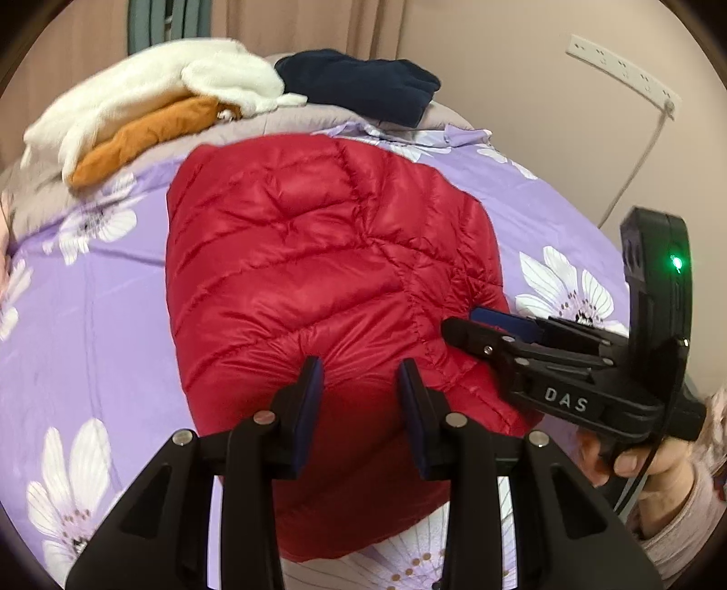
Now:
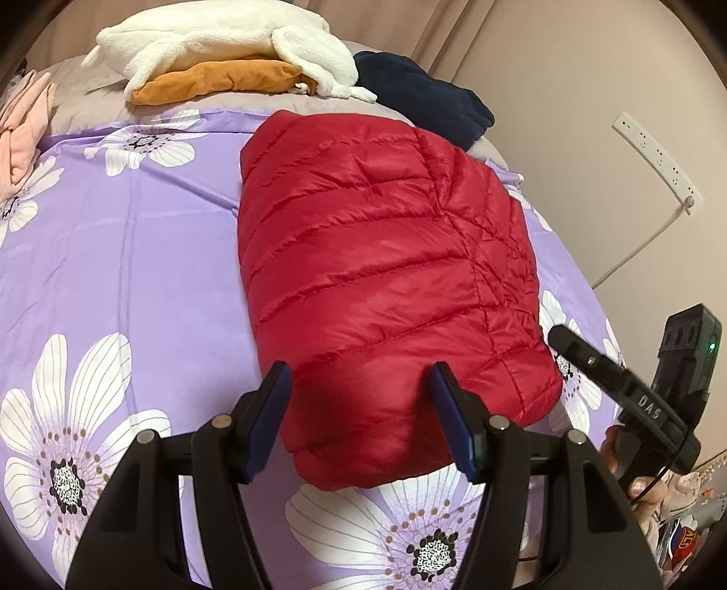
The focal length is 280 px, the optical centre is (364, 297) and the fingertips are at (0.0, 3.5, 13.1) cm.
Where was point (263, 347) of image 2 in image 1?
[194, 413]
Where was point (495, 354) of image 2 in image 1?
[448, 383]
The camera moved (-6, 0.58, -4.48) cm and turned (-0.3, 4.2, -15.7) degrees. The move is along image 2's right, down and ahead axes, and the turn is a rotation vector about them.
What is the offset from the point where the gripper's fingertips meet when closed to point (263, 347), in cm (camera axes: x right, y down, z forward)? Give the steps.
In image 1: (194, 413)
Lens distortion: too large to triangulate
Depth ~ 15.9 cm
Right of the camera ~ -6.1 cm
Down from the camera ~ 3.0 cm
Offset = (right, down, depth) - fingertips = (-6.1, 3.0, 15.9) - (0.0, 3.5, 13.1) = (-6.1, -0.5, 2.8) cm
Between the fingers? no
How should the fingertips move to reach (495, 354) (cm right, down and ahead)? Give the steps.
In image 1: (448, 383)
Lens distortion: too large to triangulate
Depth ~ 13.7 cm
Right of the camera ~ 7.1 cm
Down from the camera ~ 3.1 cm
Offset = (right, down, depth) - fingertips = (7.1, 3.1, 13.7) - (0.0, 3.5, 13.1) = (7.1, -0.4, 0.6) cm
Between the fingers? no
